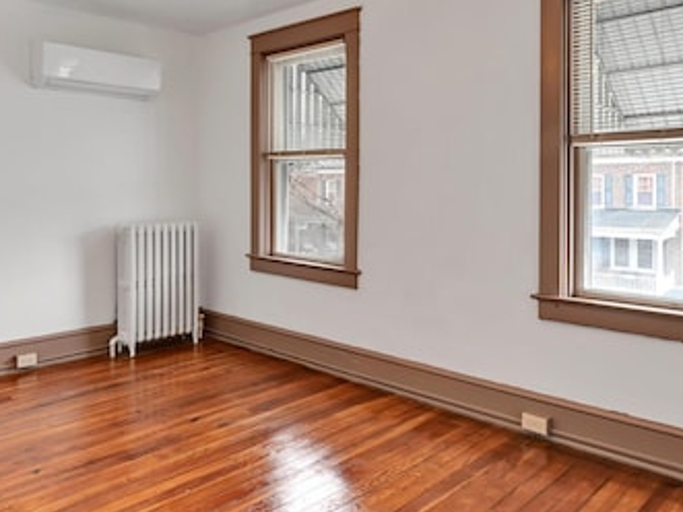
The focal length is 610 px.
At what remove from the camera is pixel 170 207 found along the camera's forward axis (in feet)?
16.5

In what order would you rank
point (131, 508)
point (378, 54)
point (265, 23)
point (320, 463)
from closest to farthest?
point (131, 508)
point (320, 463)
point (378, 54)
point (265, 23)

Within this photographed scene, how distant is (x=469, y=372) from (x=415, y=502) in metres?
1.07

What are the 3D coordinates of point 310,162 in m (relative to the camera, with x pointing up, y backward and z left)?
(0.72, -4.49, 0.24)

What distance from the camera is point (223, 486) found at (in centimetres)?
269

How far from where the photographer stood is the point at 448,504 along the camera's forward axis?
2.61 meters

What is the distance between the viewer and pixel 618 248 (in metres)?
3.08

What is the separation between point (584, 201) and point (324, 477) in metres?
1.84

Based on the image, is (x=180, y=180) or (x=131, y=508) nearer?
(x=131, y=508)

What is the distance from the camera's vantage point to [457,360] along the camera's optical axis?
11.8 feet

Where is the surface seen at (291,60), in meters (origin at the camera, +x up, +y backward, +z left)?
(1.52, -4.54, 0.39)

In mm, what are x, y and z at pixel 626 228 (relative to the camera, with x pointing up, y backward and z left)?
(152, -3047, -1377)

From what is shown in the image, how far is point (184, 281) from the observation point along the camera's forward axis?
4.85 metres

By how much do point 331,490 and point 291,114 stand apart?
2.86m

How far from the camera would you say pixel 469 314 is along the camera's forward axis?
3.53 metres

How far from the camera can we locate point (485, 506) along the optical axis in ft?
8.55

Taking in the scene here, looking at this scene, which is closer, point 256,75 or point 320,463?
point 320,463

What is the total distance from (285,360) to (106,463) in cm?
183

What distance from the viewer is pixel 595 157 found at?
310 centimetres

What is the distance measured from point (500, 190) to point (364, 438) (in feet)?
4.86

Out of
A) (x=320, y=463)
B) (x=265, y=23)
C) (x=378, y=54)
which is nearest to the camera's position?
(x=320, y=463)

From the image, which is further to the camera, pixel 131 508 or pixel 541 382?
pixel 541 382

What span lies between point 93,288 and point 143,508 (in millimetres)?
2475
